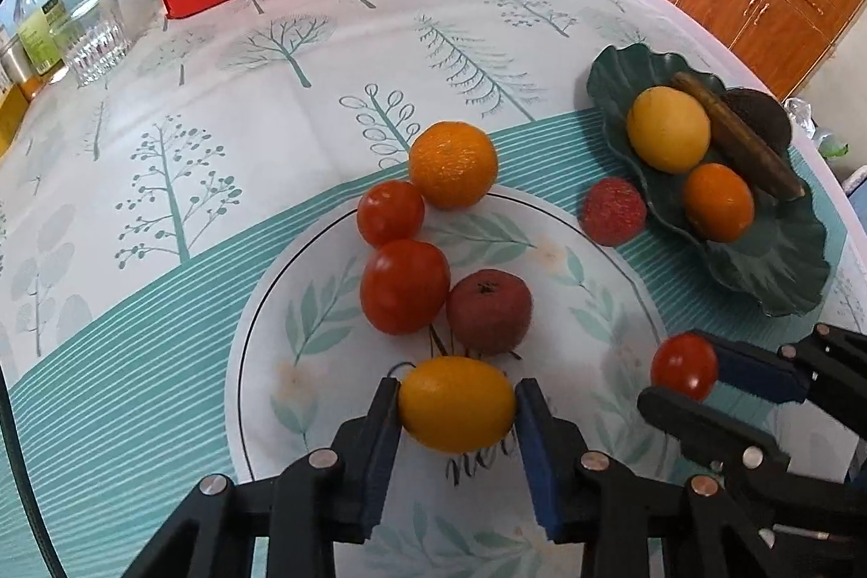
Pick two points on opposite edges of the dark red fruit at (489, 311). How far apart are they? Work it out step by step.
Actual size ≈ 3.2 cm
Endpoints: (448, 298), (529, 325)
Size in pixels = √((529 − 448)² + (325 − 298)²) = 85 px
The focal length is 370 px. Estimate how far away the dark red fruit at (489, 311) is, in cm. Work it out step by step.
Depth = focal length × actual size / size in pixels = 370 × 3.2 / 85 = 13.9 cm
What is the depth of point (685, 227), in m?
0.173
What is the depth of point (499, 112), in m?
0.207
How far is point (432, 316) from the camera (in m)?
0.139
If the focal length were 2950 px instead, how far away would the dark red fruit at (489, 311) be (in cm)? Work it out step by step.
Depth = focal length × actual size / size in pixels = 2950 × 3.2 / 85 = 111.1 cm
